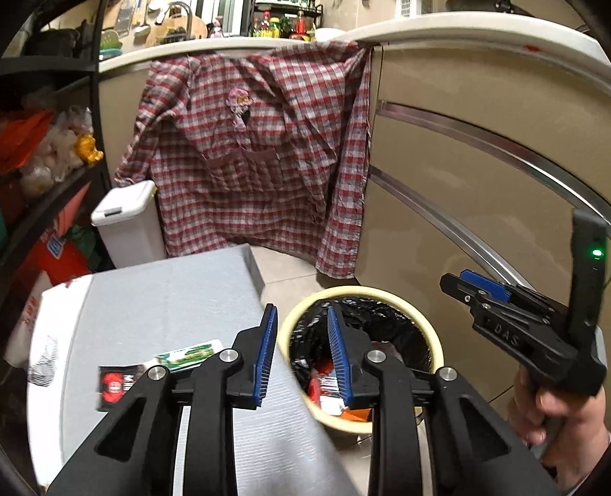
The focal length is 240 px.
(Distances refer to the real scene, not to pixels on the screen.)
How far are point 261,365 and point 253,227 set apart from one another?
88.4 cm

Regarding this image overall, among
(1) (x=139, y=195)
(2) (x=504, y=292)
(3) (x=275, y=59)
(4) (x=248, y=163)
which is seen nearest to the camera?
(2) (x=504, y=292)

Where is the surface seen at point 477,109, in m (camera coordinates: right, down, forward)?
(0.277, -0.224, 0.264)

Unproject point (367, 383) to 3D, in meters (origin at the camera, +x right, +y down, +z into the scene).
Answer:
(0.020, 0.042, 0.065)

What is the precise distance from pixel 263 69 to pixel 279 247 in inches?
26.43

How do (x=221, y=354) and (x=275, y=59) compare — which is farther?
(x=275, y=59)

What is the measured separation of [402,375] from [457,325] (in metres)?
0.426

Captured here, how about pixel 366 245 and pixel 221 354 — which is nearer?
pixel 221 354

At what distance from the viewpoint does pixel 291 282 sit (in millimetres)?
862

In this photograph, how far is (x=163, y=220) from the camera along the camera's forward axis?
2.538 feet

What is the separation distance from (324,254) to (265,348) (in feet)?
2.287

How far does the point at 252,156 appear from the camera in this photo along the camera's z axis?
73.6cm

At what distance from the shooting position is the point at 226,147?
0.749 m

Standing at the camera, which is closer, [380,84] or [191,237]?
[380,84]

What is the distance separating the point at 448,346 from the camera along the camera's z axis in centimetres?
40.3

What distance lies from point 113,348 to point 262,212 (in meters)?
0.719

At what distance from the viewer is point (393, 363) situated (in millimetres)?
70

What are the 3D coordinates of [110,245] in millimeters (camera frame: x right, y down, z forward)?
(-611, -9, 571)

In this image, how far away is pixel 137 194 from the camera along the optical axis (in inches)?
23.66

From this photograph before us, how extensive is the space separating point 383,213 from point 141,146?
790 millimetres

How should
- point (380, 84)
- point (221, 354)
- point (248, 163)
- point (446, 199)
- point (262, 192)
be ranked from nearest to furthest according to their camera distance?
point (221, 354), point (446, 199), point (380, 84), point (248, 163), point (262, 192)

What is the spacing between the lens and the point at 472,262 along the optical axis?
34.0 centimetres

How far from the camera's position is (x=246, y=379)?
68 mm
